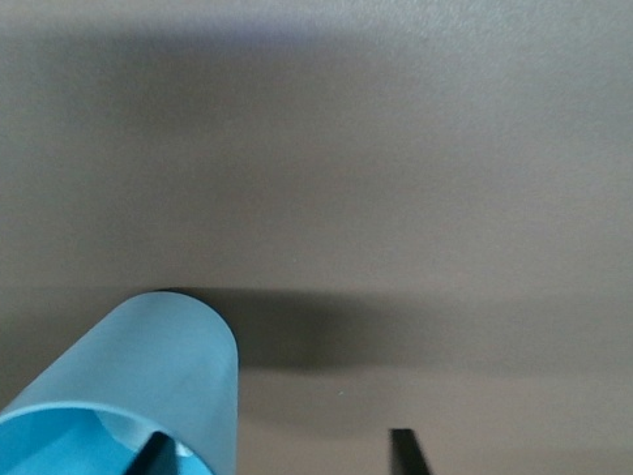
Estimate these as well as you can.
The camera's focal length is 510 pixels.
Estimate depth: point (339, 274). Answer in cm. 19.9 cm
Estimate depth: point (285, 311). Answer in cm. 20.5 cm
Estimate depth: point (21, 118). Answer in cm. 17.8 cm
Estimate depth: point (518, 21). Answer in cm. 16.5 cm
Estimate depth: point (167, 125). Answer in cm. 17.9 cm
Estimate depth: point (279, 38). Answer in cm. 16.8 cm
